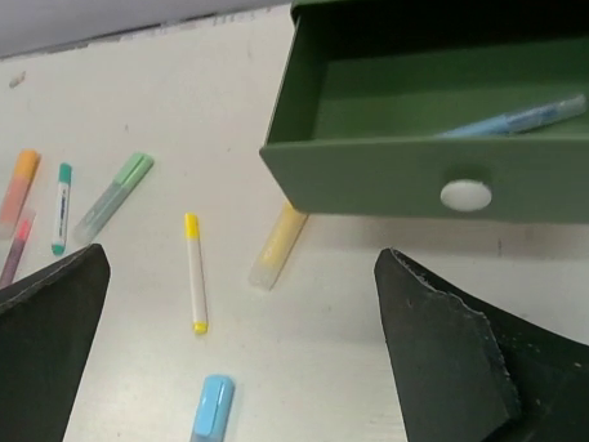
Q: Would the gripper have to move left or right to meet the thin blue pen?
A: Right
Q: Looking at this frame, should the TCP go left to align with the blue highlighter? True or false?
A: True
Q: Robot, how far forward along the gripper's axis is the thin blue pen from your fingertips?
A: 4.7 in
